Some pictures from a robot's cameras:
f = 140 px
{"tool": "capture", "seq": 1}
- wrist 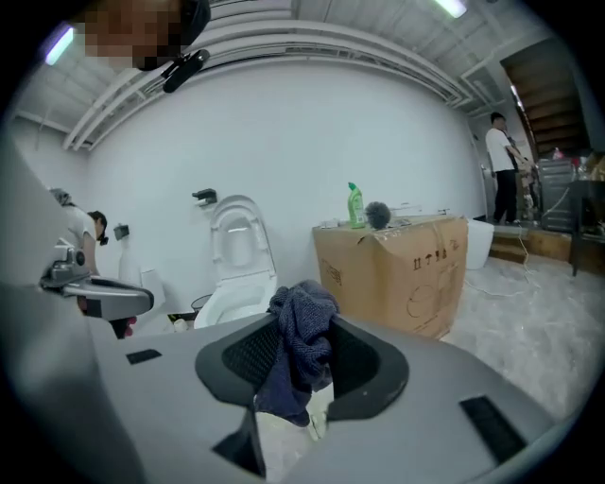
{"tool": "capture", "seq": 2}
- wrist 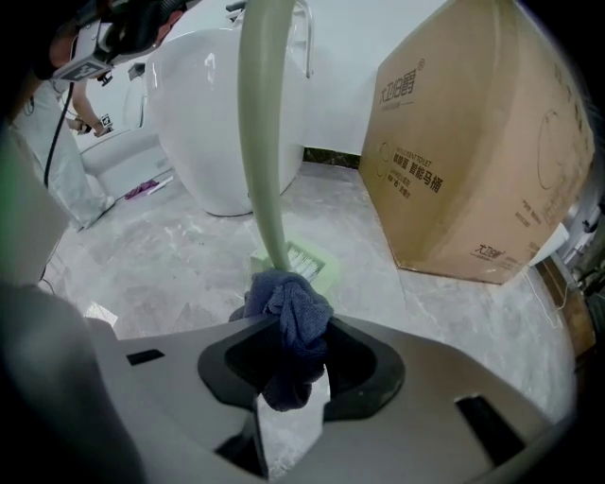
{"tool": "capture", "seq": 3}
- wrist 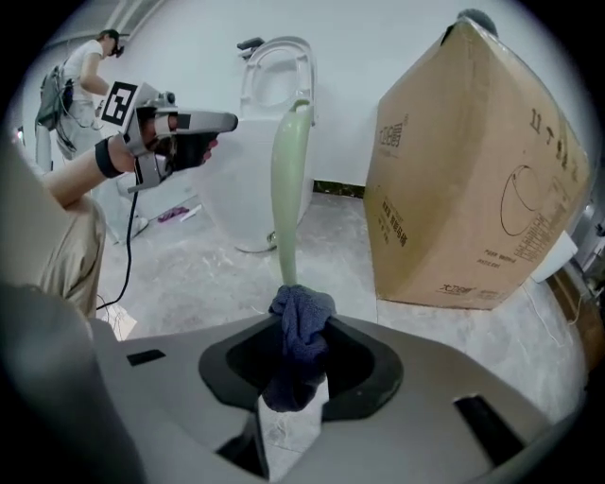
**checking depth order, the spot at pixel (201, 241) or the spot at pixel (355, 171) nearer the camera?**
spot at pixel (201, 241)

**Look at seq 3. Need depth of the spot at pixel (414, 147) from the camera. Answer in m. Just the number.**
0.248

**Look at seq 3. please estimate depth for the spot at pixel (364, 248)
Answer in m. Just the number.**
0.565

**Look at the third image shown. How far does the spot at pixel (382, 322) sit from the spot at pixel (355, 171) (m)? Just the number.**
0.902

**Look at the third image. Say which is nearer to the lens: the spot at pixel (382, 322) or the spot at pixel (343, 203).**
spot at pixel (382, 322)

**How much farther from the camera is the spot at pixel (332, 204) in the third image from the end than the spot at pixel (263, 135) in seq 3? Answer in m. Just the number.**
0.864

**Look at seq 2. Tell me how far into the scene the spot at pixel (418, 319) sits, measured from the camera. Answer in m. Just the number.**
0.208

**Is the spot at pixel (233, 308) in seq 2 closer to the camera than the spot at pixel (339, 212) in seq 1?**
yes

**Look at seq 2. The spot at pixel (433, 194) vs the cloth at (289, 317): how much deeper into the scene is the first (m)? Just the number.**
0.112

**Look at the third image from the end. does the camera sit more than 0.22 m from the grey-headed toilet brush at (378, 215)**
yes

